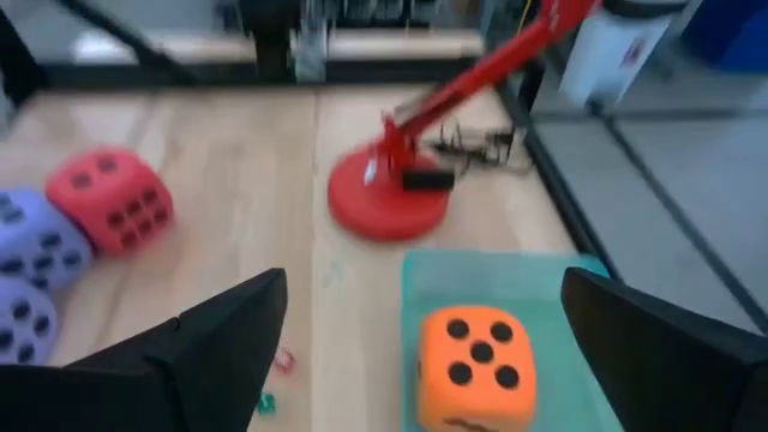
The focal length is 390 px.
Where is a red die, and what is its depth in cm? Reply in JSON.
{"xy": [105, 187], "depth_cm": 36.5}
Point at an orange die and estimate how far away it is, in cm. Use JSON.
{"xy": [475, 396], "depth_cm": 26.2}
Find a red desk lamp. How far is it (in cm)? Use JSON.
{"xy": [390, 186], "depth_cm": 45.7}
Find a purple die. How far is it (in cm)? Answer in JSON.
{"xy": [46, 256], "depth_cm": 35.2}
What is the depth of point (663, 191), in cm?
169.6
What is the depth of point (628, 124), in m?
2.003
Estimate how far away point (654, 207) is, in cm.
163.6
